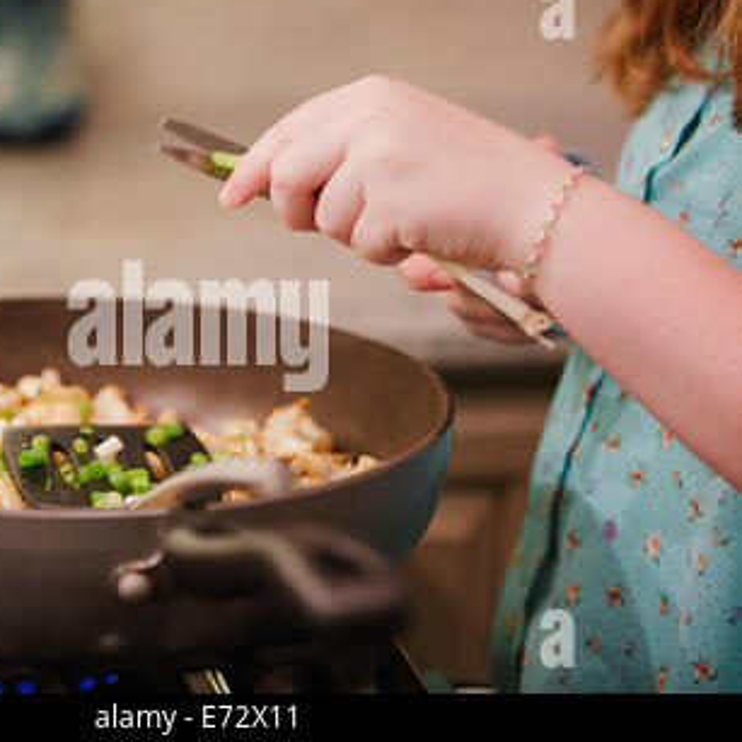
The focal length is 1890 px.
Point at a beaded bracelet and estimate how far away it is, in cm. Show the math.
Location: (549, 223)
Edges: (523, 279), (578, 165)
Apparent span = sqrt((578 - 523)**2 + (279 - 165)**2) = 127 px
True span ~ 4.9 cm
Depth = focal length * true span / apparent span = 1890 * 4.9 / 127 = 72.9 cm
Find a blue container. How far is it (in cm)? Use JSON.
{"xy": [13, 66], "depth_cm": 150.6}
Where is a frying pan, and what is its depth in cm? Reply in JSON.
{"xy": [68, 552], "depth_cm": 65.0}
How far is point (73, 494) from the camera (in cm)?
75.4
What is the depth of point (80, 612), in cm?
66.1
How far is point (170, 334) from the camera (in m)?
0.903
